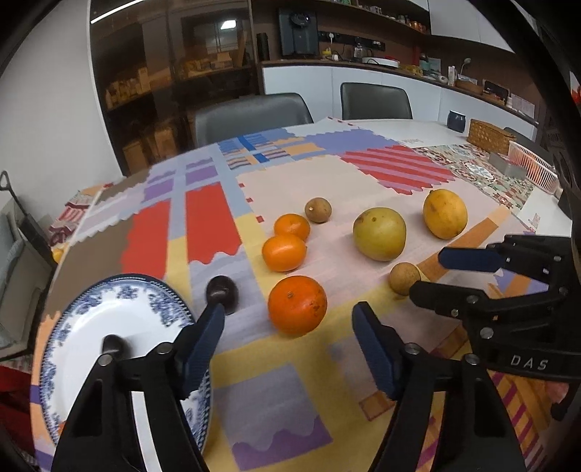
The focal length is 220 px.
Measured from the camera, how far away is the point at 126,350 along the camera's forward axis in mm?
129

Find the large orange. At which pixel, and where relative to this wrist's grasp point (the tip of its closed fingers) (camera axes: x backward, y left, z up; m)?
[297,304], offset (-0.007, -0.006, -0.001)

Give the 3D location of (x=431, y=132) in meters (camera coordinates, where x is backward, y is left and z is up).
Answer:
(-0.589, -0.506, 0.402)

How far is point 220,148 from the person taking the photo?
0.499 m

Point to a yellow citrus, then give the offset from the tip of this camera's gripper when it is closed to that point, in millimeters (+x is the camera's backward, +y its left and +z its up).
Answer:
[445, 213], offset (-56, -162, 69)

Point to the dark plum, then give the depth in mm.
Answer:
(222, 293), 161 mm

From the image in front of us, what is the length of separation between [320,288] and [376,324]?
60 millimetres

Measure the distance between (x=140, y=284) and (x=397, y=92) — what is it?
1.160 metres

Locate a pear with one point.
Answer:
[380,233]

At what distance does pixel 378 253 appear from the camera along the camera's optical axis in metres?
0.177

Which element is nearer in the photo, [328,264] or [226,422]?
[226,422]

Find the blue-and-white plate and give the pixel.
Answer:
[87,327]

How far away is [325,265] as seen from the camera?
201 millimetres

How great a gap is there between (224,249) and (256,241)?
0.115 feet

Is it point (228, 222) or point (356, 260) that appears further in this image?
point (228, 222)

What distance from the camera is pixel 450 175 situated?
12.95 inches

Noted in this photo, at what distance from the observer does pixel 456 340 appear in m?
0.129

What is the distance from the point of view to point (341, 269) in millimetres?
197

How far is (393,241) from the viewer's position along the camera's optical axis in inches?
6.70

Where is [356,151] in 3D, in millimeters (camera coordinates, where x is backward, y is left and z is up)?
(-413, -141, 195)

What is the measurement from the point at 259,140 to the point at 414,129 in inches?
20.89

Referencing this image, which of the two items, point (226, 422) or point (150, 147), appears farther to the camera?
point (150, 147)
